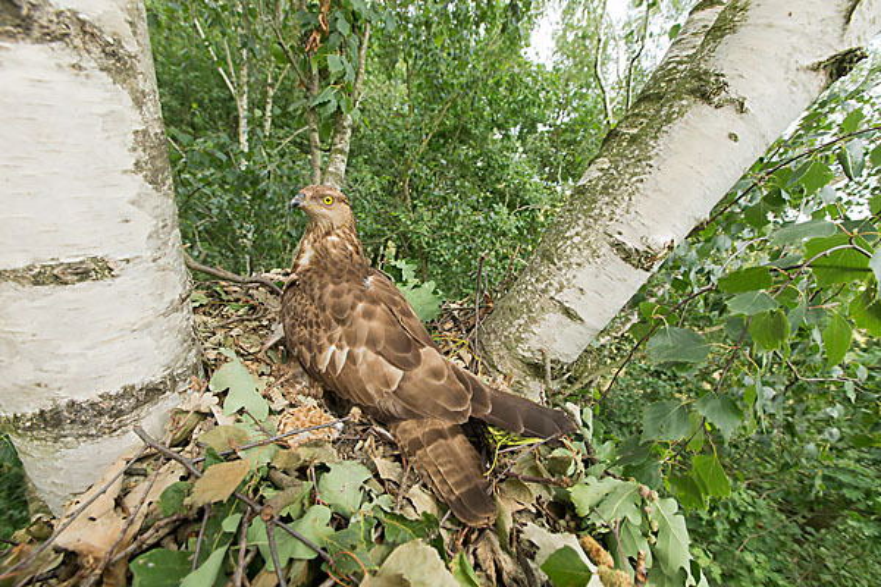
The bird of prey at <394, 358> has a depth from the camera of 0.662m.
